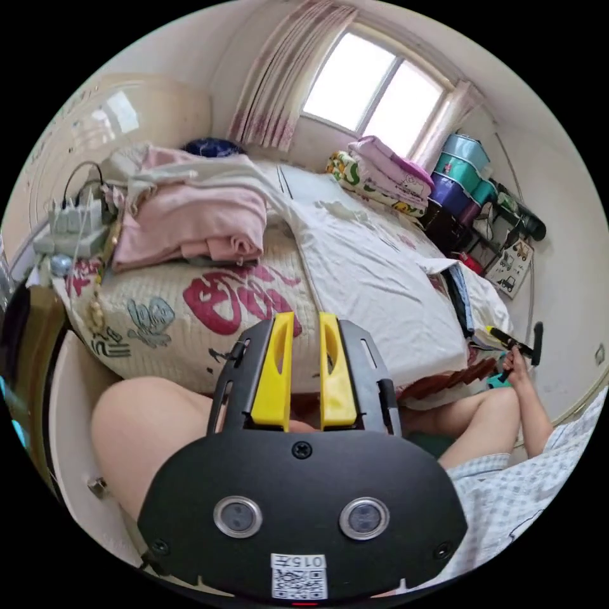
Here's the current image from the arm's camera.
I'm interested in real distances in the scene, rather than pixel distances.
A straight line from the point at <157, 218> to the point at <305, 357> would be 19.8 inches long.
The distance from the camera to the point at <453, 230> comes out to 86.4 inches.
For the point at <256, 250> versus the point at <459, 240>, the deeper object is the point at <459, 240>.
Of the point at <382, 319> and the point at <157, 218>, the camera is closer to the point at <157, 218>.
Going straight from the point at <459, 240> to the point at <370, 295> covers 128.6 inches.
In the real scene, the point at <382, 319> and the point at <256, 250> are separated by 15.8 inches, point to point.
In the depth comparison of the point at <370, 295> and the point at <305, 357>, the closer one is the point at <305, 357>.
